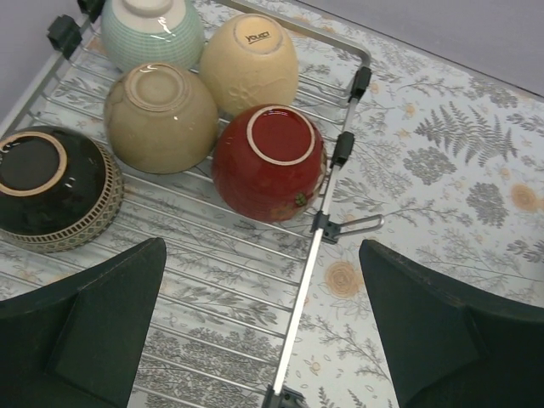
### Is the tan bowl at (161, 118) still farther away than 9 cm along the line the tool tip is pointing? True or false?
True

### In 3D, how far are the fingertips from the red bowl at (269, 167)? In centimetres, please. Roughly is fine. Tell me briefly.
14 cm in a straight line.

### Give the horizontal offset in the image from the fingertips to the tan bowl at (161, 118). In centimetres, please. Roughly is fine. Tell me briefly.
That's 9 cm left.

### How far is the painted flower at (344, 282) beyond where the jaws currently end, along the gripper axis? In centimetres, please. Roughly is fine. Tell me briefly.
Approximately 9 cm.

### sideways move needed to align with the painted flower at (344, 282)? In centimetres, please. Roughly is fine. Tell me briefly.
Probably 9 cm right.

